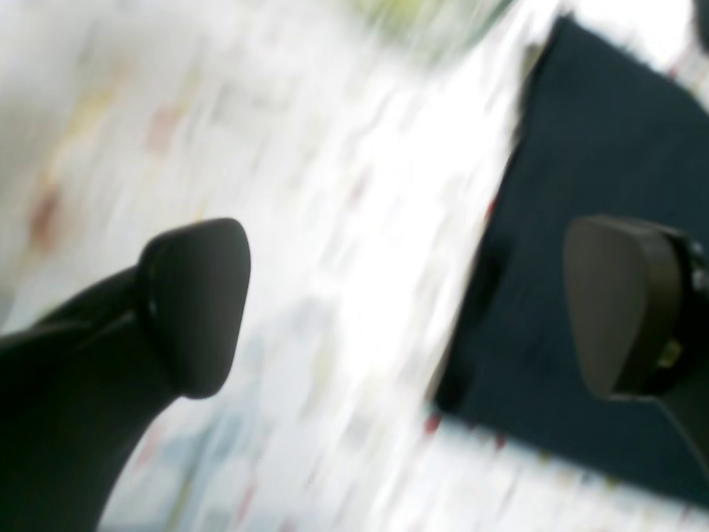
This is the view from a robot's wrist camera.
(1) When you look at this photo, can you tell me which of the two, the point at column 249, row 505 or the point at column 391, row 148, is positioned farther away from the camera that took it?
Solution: The point at column 391, row 148.
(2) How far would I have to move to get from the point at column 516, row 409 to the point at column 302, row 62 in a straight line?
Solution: 20.6 centimeters.
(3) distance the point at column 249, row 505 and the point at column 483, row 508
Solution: 10.7 centimeters.
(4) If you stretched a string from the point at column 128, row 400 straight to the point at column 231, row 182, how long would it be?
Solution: 13.7 centimeters.
